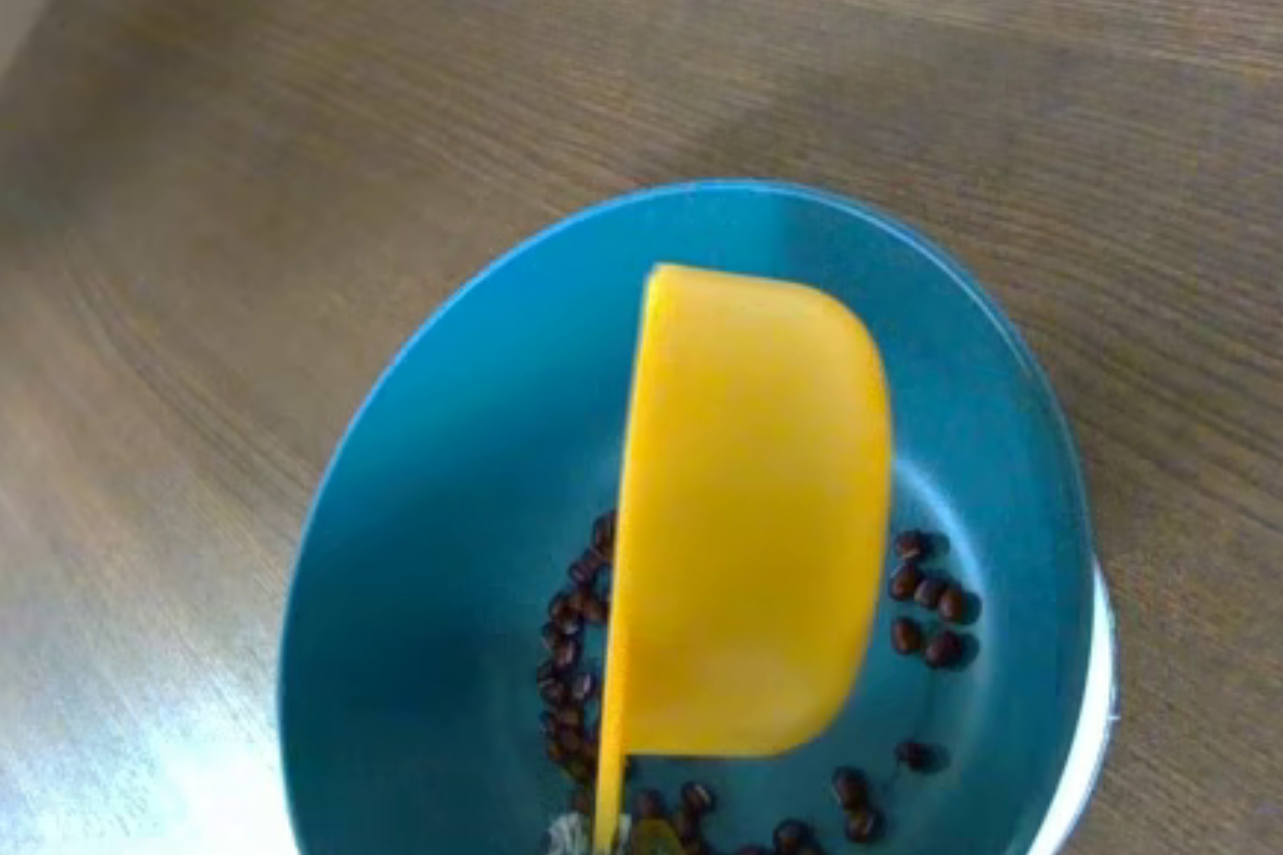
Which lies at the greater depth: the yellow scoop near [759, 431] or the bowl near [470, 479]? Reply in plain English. Out of the yellow scoop near [759, 431] and the bowl near [470, 479], the one further from the camera is the bowl.
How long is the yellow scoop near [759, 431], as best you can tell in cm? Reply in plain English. The actual length of the yellow scoop near [759, 431] is close to 5.3 centimetres.
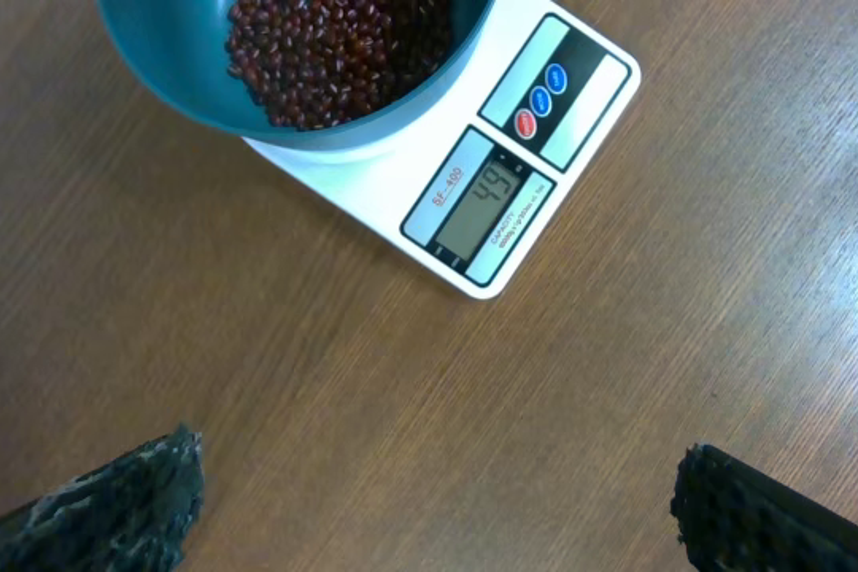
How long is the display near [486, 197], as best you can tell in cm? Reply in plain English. The actual length of the display near [486, 197] is close to 5.1 centimetres.
